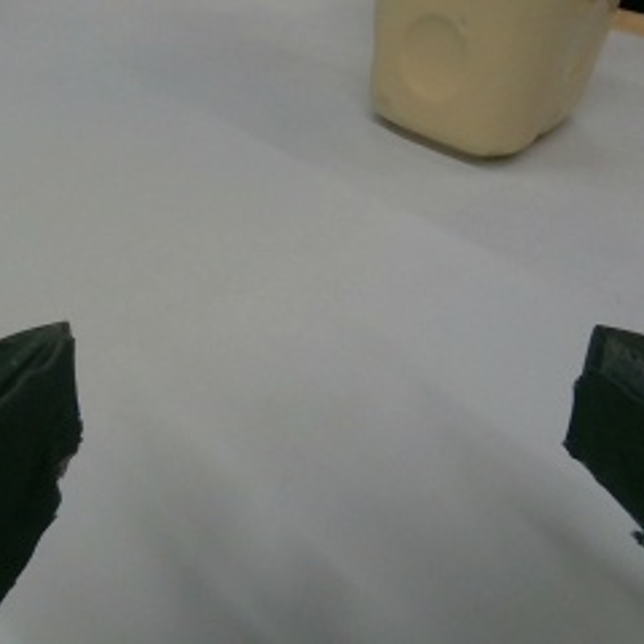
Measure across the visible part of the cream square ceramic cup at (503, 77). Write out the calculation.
Real span ≈ 9.4 cm
Edges: (371, 77), (588, 77)
Span in pixels = 588 − 371 = 217 px
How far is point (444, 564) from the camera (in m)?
0.14
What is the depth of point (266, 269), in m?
0.22
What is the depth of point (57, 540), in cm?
15.1
